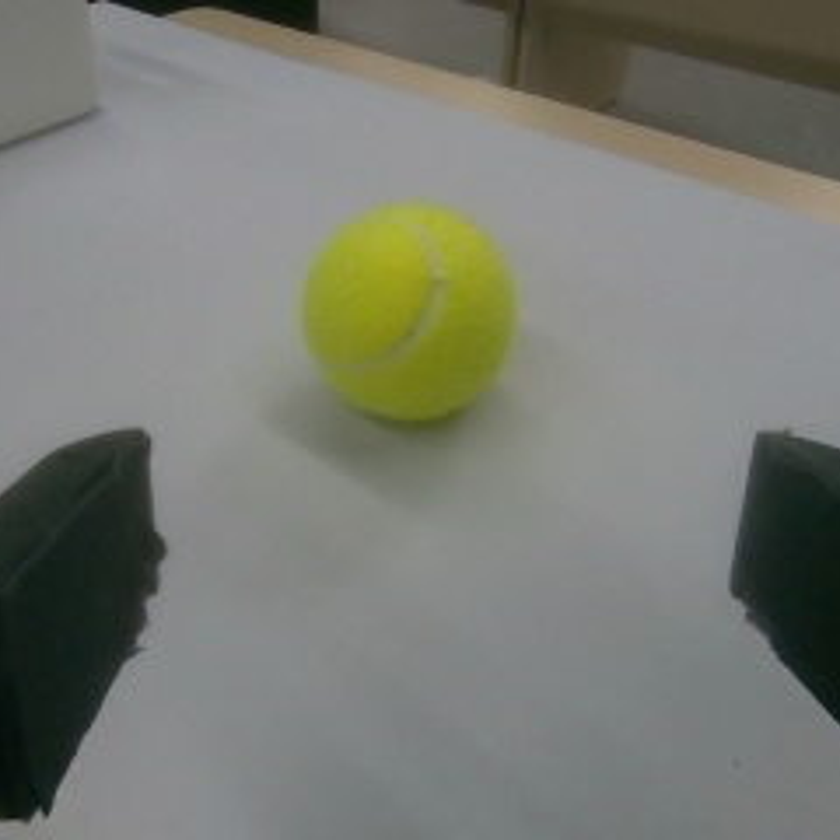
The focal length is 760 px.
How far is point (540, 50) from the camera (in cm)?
169.5
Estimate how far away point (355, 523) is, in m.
0.23
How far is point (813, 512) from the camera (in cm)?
8.4
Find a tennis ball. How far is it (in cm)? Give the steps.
Pixel: (411, 309)
Endpoints: (407, 204), (407, 418)
Size in the image = 418 − 204 = 214 px
Actual size ≈ 6.2 cm
Distance = focal length × actual size ÷ size in the image = 760 × 6.2 ÷ 214 = 22.0 cm
